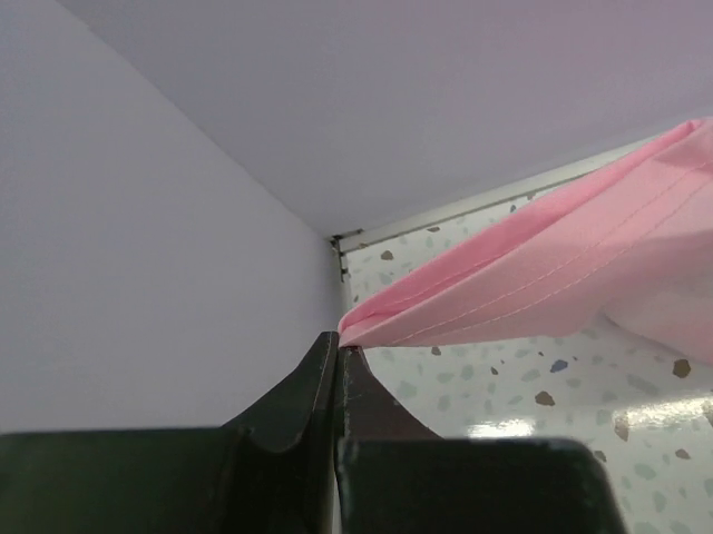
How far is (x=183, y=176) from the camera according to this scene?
0.400 meters

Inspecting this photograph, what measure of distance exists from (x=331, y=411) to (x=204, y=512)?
54 millimetres

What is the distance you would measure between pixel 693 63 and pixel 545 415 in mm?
386

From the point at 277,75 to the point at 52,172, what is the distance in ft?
0.664

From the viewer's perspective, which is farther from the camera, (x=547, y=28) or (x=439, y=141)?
(x=439, y=141)

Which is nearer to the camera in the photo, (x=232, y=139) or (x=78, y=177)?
(x=78, y=177)

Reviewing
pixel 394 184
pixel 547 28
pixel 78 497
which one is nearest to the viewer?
pixel 78 497

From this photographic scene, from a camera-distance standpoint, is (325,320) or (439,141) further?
(325,320)

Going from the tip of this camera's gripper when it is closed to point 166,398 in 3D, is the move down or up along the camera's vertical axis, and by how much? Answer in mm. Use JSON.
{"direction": "down", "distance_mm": 70}

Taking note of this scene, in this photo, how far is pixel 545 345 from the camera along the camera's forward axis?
1.568 ft

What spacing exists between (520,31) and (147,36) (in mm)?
314

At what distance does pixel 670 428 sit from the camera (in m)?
0.405

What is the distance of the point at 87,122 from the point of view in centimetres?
31.6

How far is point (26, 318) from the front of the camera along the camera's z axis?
0.242 m

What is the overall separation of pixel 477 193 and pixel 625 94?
19.8 centimetres

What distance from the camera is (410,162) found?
525 millimetres

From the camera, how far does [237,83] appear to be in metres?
0.394

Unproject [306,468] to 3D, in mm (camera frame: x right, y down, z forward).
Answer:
(-7, 25, 55)

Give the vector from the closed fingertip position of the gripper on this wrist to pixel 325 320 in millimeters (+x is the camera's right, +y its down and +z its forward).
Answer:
(-44, 45, 451)

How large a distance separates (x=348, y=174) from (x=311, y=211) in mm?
93

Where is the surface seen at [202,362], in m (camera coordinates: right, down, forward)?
(-0.134, 0.076, 0.360)

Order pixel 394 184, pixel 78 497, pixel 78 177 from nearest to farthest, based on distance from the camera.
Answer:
pixel 78 497
pixel 78 177
pixel 394 184

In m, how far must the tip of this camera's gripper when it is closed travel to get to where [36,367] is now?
0.200

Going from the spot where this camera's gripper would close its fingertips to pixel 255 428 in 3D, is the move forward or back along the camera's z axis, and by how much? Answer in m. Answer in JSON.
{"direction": "back", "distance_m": 0.076}

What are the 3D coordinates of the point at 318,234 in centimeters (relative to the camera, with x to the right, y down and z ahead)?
(-6.9, -5.5, 65.4)

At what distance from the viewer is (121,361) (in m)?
0.291

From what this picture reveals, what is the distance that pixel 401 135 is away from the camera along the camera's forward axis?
47.9 cm
